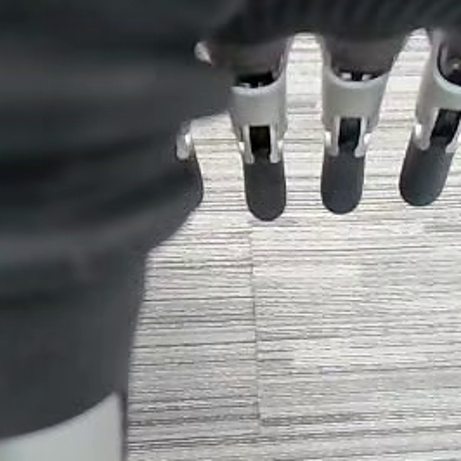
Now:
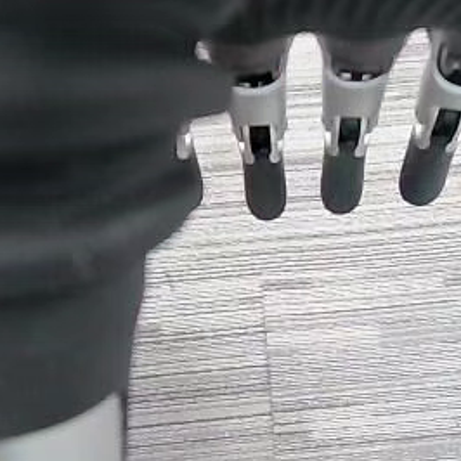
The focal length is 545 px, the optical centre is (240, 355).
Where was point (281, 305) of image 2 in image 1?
[268, 241]
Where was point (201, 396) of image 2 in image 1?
[188, 321]
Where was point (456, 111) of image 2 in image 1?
on the gripper
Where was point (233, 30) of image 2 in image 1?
on the gripper
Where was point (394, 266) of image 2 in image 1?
[379, 209]
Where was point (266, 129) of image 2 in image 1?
on the gripper
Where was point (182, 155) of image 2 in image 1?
on the gripper
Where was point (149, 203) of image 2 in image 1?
on the gripper
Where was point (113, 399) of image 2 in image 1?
on the gripper
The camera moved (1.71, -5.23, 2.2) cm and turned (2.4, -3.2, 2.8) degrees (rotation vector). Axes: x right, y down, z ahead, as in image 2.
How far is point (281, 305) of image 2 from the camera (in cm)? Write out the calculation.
Match in image 1: (268, 241)
Lens distortion: small
Corrected for the turn = (268, 241) rotated by (-2.4, 3.2, -2.8) degrees = (293, 262)
Shift in y = 262 - 305 = -43 px
Pixels from centre = 262 - 355 = -93 px
Depth = (focal length · move down - pixels from centre · move ahead) / shift = (545 · (-5.23) - (-93) · 2.2) / (-43) = (-2850.35 - (-204.6)) / (-43) = -2645.75 / (-43) = 61.5 cm
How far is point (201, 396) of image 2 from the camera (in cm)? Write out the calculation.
Match in image 1: (188, 321)
Lens distortion: small
Corrected for the turn = (188, 321) rotated by (-2.4, 3.2, -2.8) degrees = (218, 346)
Shift in y = 346 - 396 = -50 px
Pixels from centre = 346 - 355 = -9 px
Depth = (focal length · move down - pixels from centre · move ahead) / shift = (545 · (-5.23) - (-9) · 2.2) / (-50) = (-2850.35 - (-19.8)) / (-50) = -2830.55 / (-50) = 56.6 cm
